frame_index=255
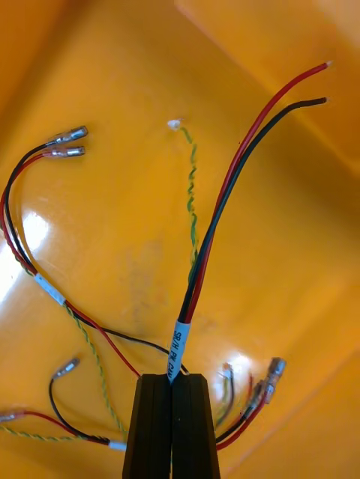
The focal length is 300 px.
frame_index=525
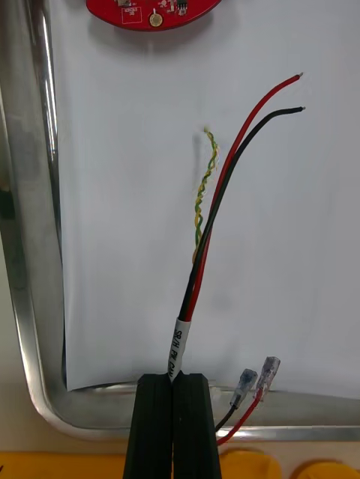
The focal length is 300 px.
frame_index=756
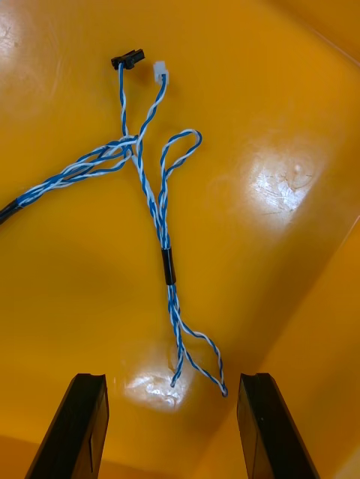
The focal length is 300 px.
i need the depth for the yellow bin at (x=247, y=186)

The distance from the camera to the yellow bin at (x=247, y=186) is 15.0 cm.

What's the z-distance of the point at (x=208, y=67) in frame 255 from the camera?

The picture puts the point at (x=208, y=67) in frame 255 at a depth of 15.3 cm.

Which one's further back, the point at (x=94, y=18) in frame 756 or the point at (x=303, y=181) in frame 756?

Comparing the point at (x=94, y=18) in frame 756 with the point at (x=303, y=181) in frame 756, the object at greater depth is the point at (x=303, y=181) in frame 756.

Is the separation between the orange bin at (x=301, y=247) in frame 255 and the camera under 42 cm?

Yes

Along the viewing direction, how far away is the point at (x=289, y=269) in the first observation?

The z-distance from the camera to the point at (x=289, y=269) in the first observation is 18.5 cm.

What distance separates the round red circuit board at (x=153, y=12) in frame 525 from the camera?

The round red circuit board at (x=153, y=12) in frame 525 appears at a camera distance of 13.9 cm.

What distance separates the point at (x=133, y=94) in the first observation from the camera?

Looking through the camera, the point at (x=133, y=94) in the first observation is about 15.6 cm away.

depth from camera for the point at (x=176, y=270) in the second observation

The range from the camera to the point at (x=176, y=270) in the second observation is 18.4 cm.

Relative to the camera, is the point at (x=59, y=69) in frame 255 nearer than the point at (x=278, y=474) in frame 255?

Yes

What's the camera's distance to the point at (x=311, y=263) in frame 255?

The estimated depth of the point at (x=311, y=263) in frame 255 from the camera is 18.5 cm.

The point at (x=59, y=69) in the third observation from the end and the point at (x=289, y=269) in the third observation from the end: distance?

A string stretched from the point at (x=59, y=69) in the third observation from the end to the point at (x=289, y=269) in the third observation from the end would measure 17.3 cm.

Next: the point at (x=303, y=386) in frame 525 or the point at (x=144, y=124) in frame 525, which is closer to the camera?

In the comparison between the point at (x=303, y=386) in frame 525 and the point at (x=144, y=124) in frame 525, the closer to the camera is the point at (x=144, y=124) in frame 525.

